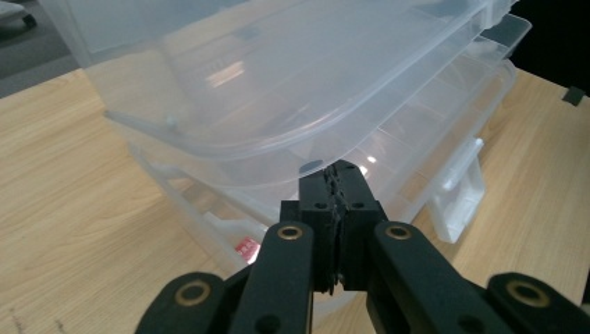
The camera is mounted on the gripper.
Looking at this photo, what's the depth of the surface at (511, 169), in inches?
13.7 inches

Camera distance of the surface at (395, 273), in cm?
6.1 centimeters

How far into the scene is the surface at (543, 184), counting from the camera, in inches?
13.3 inches

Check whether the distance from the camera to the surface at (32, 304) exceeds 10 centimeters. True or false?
True

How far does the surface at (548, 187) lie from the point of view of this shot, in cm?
33.5 centimeters

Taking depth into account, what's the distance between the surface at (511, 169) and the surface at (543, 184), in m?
0.035 meters

